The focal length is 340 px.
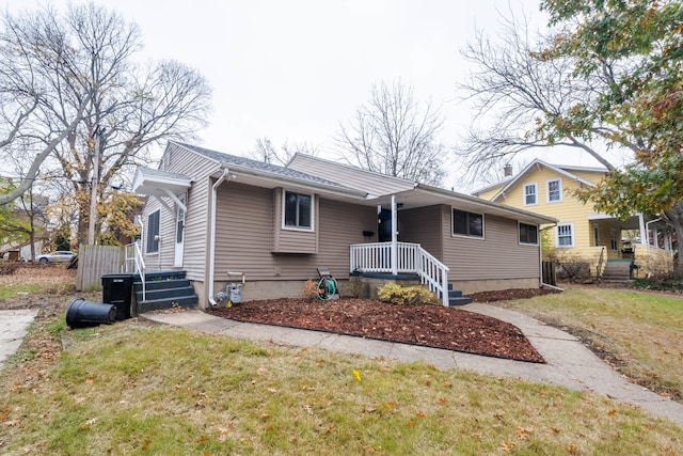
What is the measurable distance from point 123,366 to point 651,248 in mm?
23598

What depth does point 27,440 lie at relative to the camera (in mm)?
2732

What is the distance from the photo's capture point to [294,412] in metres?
3.03

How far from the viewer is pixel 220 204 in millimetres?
8016

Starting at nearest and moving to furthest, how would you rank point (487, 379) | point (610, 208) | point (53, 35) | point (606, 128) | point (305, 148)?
point (487, 379), point (610, 208), point (606, 128), point (53, 35), point (305, 148)

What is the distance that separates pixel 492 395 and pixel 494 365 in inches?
41.4

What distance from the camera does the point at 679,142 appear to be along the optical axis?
417 centimetres

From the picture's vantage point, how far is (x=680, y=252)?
15.6 m

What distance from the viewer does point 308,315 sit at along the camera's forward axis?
22.4 ft

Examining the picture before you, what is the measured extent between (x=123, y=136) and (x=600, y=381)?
24.9 m

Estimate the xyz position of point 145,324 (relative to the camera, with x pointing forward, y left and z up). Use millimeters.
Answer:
(6141, 3524, -1728)

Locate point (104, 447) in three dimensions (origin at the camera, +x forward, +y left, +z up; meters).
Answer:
(2.61, 1.81, -1.68)

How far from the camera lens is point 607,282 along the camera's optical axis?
1703 centimetres

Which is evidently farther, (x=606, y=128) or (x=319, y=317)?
(x=606, y=128)

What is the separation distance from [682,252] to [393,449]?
65.3 feet

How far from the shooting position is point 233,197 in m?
8.23

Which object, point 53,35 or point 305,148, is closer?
point 53,35

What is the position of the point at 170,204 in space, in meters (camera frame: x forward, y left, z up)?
(10.30, 5.17, 0.71)

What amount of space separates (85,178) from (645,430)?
24.7 metres

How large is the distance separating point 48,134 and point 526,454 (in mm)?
24172

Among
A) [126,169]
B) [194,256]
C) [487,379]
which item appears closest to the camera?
[487,379]

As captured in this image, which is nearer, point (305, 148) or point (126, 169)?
point (126, 169)

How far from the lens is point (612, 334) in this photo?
21.3 feet
